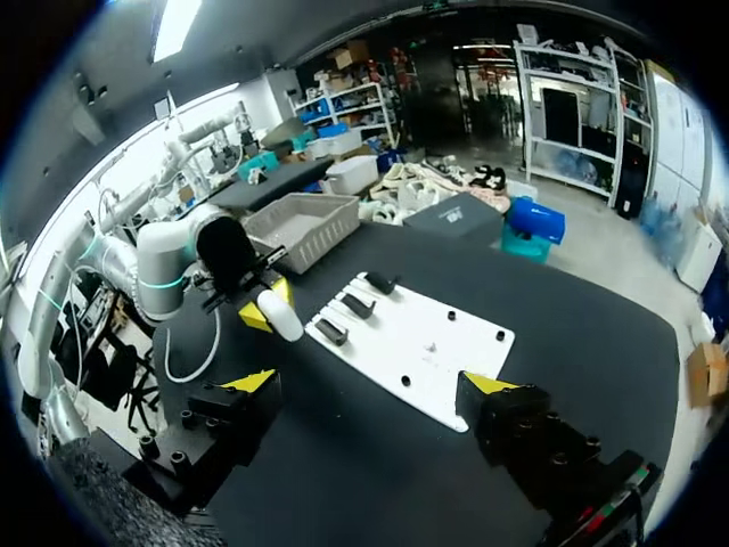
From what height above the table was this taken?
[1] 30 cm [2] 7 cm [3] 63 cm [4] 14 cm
[1] 30 cm
